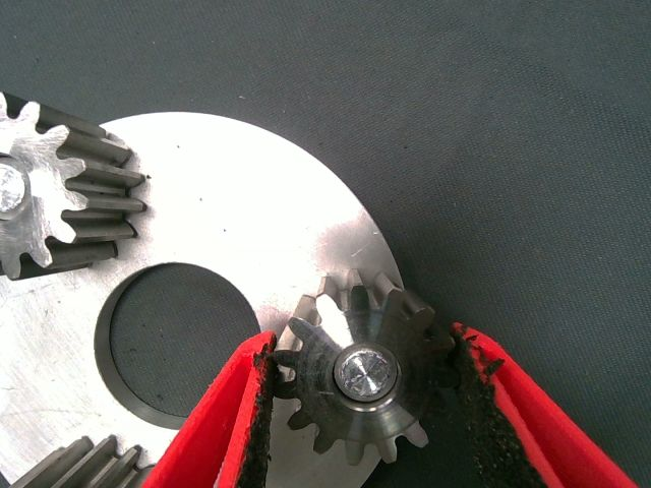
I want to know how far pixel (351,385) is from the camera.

It's 8.3 cm away.

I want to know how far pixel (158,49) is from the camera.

It's 11.7 cm away.

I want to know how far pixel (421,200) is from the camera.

It's 12.0 cm away.

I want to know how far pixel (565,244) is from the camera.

It's 12.1 cm away.

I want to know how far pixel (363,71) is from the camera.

It's 11.8 cm away.

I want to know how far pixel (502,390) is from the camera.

It's 7.5 cm away.

